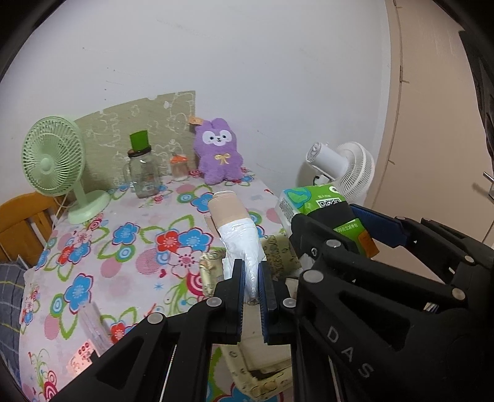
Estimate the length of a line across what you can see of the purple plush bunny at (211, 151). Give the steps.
Real span ≈ 11.8 cm
Endpoints: (198, 155), (236, 146)
Apparent span = √((236 - 198)² + (155 - 146)²) = 39 px
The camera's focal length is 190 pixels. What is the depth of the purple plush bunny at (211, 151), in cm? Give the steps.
Distance = focal length × real span / apparent span = 190 × 11.8 / 39 = 57.5 cm
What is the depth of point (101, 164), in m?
0.489
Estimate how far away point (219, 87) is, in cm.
51.7
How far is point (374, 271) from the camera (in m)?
0.055
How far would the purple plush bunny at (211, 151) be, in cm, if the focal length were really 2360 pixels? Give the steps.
Distance = focal length × real span / apparent span = 2360 × 11.8 / 39 = 714.1 cm
